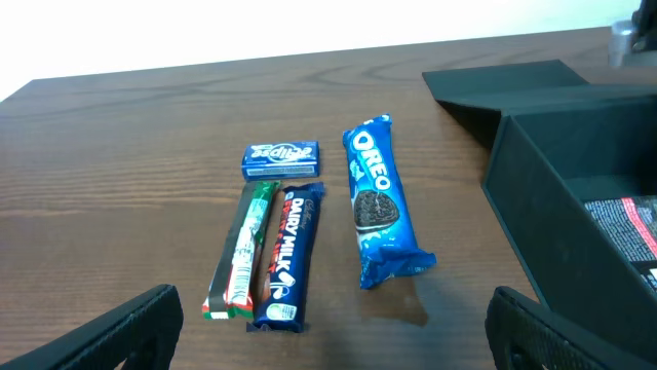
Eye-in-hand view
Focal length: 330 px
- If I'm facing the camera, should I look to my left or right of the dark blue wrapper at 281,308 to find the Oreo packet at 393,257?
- Left.
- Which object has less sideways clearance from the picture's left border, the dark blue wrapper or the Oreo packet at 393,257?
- The dark blue wrapper.
